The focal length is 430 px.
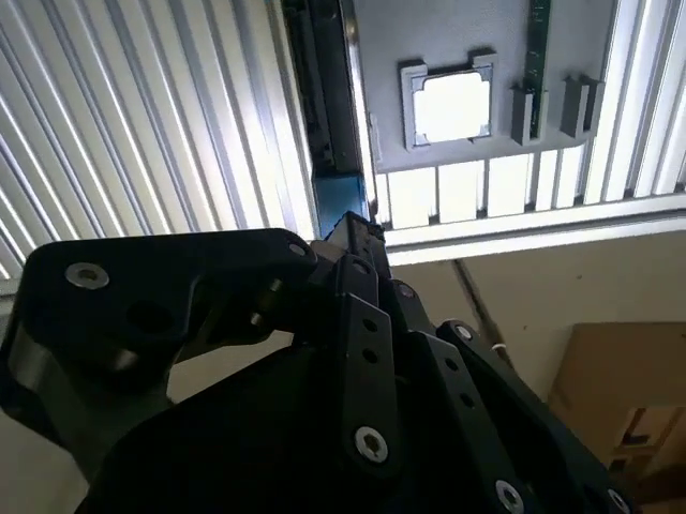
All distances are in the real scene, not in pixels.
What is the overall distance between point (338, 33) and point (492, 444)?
12.9 cm

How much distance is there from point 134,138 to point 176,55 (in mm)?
72

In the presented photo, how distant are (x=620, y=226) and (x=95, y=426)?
39.8 cm

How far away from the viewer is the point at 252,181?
33.4 centimetres

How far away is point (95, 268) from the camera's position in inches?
2.99

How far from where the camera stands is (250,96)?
299mm

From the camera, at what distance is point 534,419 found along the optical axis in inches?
3.60

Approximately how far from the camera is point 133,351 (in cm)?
6.6

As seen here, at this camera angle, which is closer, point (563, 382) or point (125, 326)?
point (125, 326)

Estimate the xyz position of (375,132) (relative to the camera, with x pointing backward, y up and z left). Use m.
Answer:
(-0.302, 0.087, -0.025)

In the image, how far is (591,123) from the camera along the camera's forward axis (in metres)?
0.279

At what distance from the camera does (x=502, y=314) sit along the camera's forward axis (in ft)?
4.088

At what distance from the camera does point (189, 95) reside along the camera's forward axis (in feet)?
0.979

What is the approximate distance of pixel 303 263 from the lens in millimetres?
108

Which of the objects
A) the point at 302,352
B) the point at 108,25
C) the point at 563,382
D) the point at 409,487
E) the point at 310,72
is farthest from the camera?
the point at 563,382

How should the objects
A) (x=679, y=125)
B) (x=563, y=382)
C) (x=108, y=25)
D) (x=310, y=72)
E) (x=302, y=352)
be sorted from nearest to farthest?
(x=302, y=352) < (x=310, y=72) < (x=108, y=25) < (x=679, y=125) < (x=563, y=382)

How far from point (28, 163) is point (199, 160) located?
0.438 ft

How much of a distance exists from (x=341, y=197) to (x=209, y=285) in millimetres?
88

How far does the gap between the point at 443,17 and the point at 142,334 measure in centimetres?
27.3

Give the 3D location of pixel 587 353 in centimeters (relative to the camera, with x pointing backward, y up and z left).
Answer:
(-121.1, -28.6, -71.1)

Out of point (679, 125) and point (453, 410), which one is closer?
point (453, 410)

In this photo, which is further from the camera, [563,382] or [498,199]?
[563,382]

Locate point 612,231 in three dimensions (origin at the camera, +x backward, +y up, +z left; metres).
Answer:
(-0.354, 0.019, -0.229)
